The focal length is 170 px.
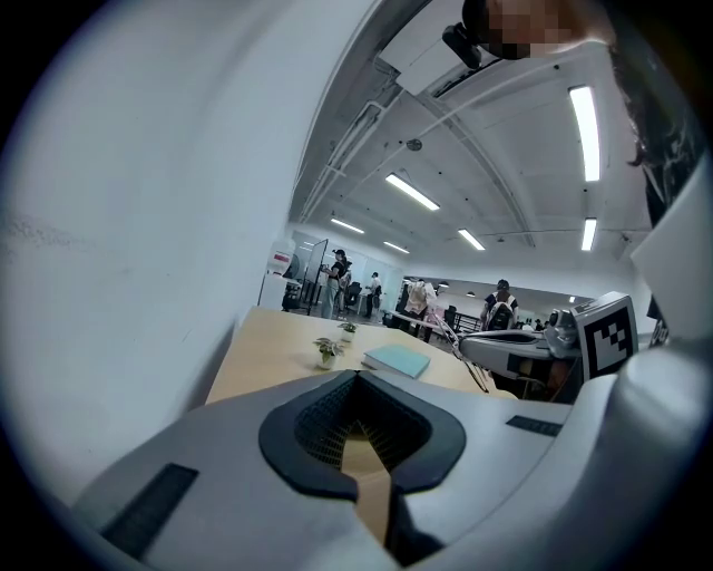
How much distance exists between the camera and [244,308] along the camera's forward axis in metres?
0.98

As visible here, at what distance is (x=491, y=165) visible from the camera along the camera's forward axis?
6.104 ft

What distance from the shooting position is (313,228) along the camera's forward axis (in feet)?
16.72

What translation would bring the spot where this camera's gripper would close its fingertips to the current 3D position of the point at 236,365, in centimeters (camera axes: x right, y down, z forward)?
(-27.4, 12.3, 19.6)

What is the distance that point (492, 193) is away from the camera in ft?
9.05

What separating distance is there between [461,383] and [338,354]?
1.525 feet

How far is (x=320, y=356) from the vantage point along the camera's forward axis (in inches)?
18.92

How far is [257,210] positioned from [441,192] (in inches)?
164.06

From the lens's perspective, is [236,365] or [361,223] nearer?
[236,365]

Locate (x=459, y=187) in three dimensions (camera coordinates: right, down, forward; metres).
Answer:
(2.255, -2.154, 3.062)

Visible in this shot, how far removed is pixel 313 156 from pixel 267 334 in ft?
13.32

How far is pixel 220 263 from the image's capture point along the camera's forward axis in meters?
0.38

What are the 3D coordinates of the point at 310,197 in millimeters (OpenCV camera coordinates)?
(-1131, -2124, 3724)

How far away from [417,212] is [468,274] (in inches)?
100.63

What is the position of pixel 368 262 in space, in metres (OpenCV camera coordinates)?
(0.349, -0.721, 5.215)

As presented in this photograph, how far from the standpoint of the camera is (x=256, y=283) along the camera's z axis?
140.0 centimetres

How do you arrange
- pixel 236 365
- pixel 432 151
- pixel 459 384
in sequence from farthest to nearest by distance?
pixel 432 151 → pixel 459 384 → pixel 236 365

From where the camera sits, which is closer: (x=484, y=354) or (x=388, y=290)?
(x=484, y=354)

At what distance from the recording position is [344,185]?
13.736ft

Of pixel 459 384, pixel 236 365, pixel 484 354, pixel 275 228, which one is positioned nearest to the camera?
pixel 484 354

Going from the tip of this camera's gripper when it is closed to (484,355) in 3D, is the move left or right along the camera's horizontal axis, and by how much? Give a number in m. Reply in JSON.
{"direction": "right", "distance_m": 0.130}

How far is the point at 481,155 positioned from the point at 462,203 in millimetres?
1784

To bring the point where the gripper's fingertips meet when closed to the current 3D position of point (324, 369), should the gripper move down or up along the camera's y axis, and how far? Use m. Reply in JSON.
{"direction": "down", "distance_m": 0.167}

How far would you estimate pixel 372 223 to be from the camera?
17.316 feet

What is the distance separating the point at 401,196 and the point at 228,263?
15.134 ft

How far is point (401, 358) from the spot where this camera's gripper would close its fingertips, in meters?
0.49

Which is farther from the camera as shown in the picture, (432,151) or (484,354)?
(432,151)
